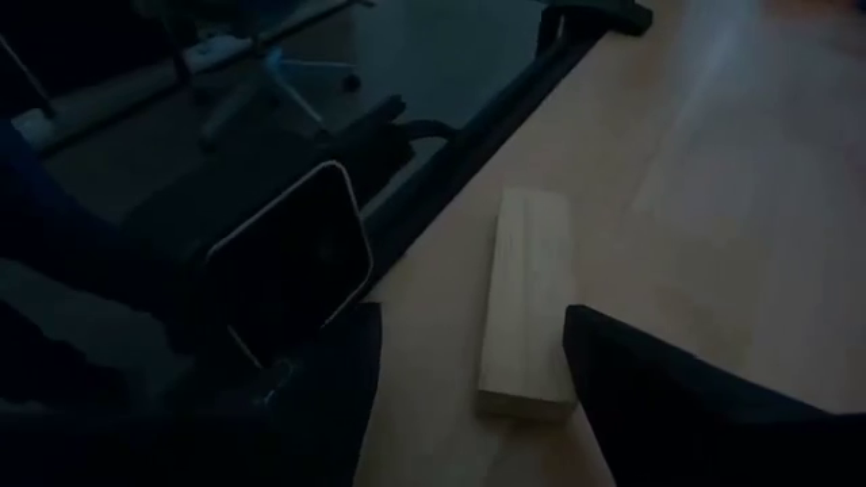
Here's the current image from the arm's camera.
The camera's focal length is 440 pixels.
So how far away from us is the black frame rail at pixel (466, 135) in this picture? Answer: The depth is 0.191m.
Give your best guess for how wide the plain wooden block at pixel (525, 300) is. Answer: Close to 0.022m.
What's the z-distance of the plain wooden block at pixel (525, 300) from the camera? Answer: The camera is 0.120m from the plain wooden block at pixel (525, 300).
